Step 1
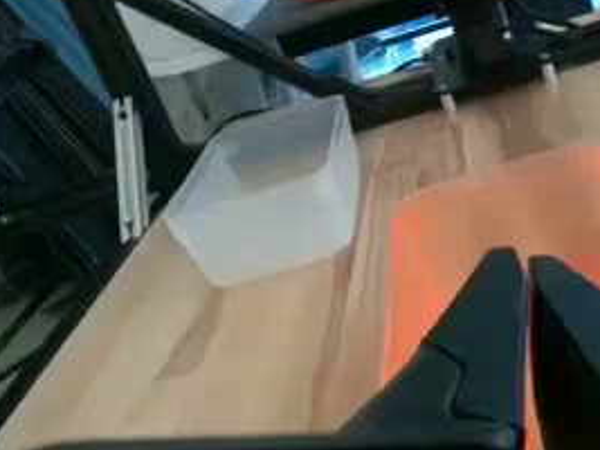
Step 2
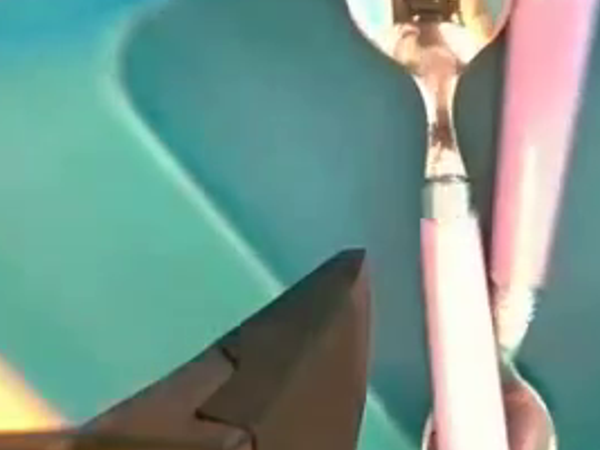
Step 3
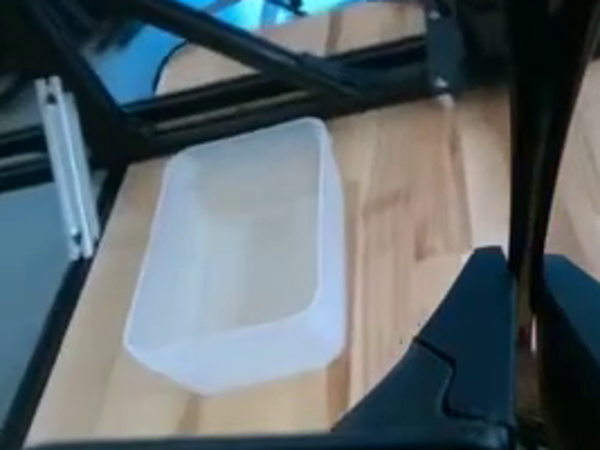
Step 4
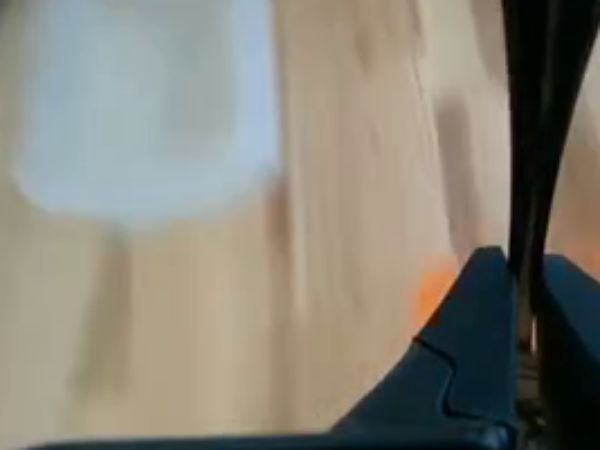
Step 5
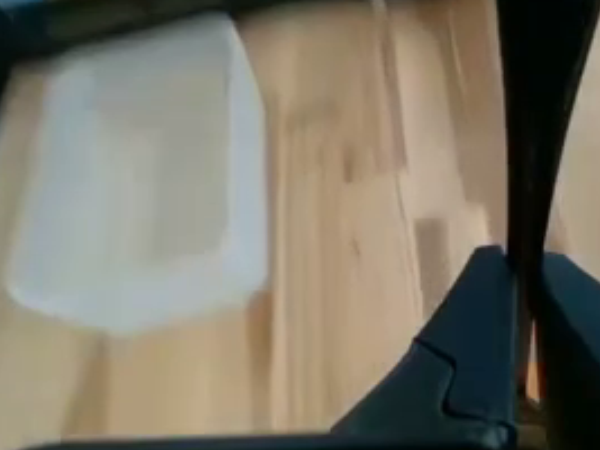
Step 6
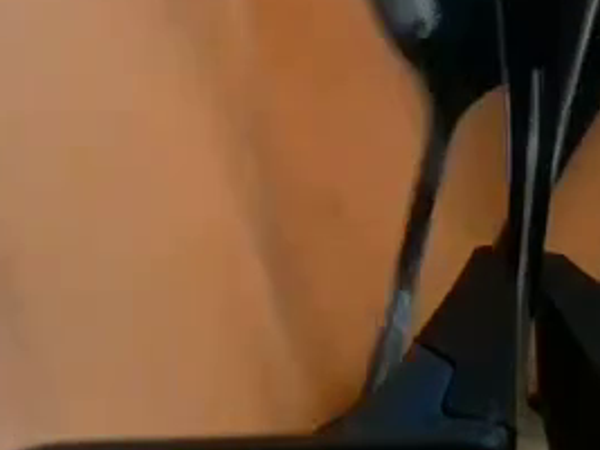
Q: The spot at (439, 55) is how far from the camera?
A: about 13.4 centimetres
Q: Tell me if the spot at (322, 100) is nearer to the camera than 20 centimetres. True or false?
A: true
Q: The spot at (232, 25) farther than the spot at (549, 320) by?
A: about 6.6 centimetres
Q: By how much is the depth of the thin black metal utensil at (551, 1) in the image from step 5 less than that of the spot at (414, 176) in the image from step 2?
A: 10.3 centimetres
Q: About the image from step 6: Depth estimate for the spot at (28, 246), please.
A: about 18.8 centimetres
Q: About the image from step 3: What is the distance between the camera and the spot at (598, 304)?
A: about 8.1 centimetres
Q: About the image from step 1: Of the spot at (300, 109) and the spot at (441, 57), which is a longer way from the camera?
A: the spot at (441, 57)
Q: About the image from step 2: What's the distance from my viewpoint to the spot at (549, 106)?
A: about 15.1 centimetres
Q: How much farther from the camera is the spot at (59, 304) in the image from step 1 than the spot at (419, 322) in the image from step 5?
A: 251.3 centimetres
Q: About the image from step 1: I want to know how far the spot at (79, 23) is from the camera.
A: about 76.0 centimetres
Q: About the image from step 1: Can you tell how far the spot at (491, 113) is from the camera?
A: about 66.9 centimetres
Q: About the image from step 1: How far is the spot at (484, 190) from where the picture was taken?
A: about 41.9 centimetres
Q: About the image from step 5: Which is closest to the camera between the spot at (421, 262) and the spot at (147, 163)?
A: the spot at (421, 262)
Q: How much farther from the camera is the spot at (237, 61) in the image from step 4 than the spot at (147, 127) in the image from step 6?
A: 31.1 centimetres
